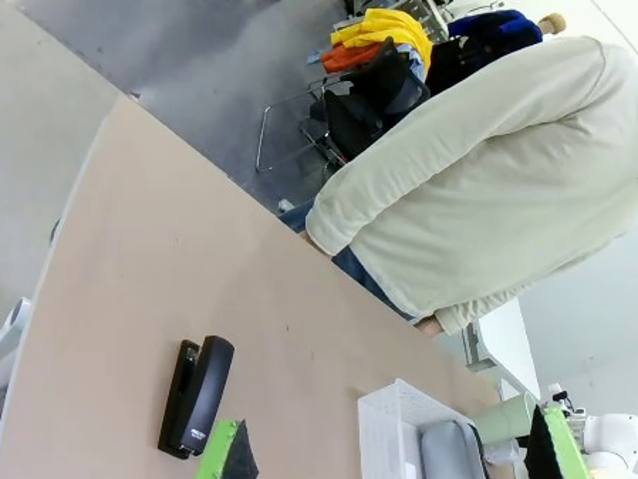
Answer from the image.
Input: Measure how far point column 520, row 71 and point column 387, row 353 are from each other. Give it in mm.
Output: 522 mm
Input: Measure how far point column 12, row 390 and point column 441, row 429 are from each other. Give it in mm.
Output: 651 mm
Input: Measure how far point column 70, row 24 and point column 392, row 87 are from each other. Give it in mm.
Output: 1513 mm
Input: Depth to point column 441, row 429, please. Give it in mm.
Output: 778 mm
